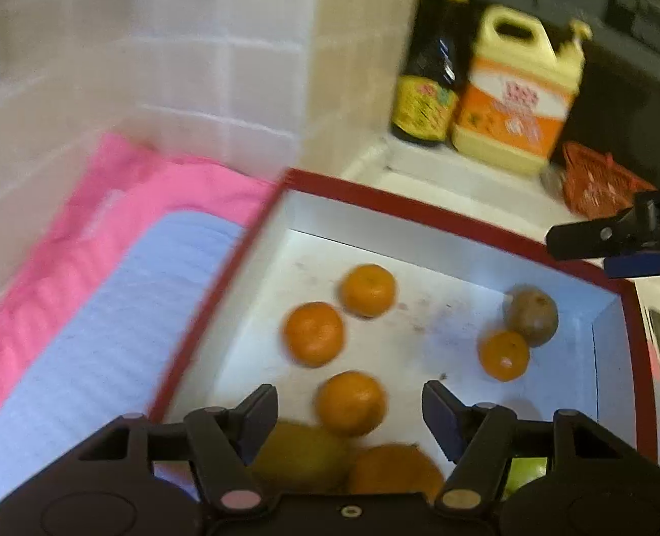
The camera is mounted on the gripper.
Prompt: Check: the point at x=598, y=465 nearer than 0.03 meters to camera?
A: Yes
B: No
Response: B

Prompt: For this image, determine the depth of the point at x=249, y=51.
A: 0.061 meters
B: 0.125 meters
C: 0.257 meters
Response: C

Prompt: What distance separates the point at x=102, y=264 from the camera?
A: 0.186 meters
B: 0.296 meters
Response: B

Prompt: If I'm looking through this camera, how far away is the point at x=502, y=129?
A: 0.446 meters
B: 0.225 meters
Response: A

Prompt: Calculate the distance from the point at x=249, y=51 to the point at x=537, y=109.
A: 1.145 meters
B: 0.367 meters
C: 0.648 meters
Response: B

